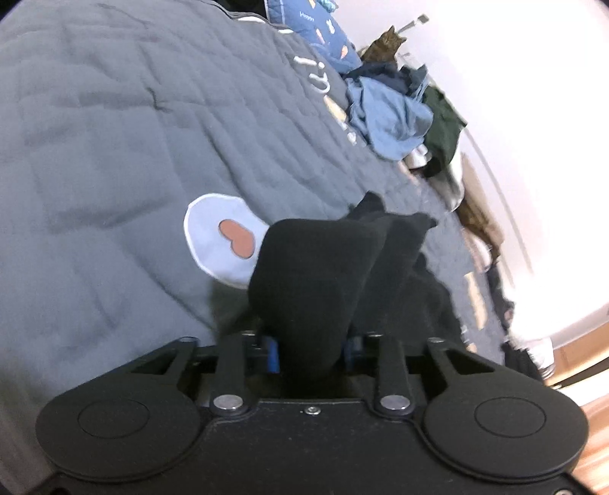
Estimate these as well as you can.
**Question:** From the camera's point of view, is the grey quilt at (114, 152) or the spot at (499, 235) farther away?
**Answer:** spot at (499, 235)

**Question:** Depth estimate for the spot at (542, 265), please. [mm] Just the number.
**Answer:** 1427

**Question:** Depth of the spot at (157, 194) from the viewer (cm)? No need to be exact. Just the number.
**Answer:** 13

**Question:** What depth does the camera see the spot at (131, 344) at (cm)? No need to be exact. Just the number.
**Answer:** 10

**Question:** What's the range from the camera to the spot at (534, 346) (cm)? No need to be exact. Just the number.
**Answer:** 140

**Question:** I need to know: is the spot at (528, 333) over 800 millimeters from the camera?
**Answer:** Yes

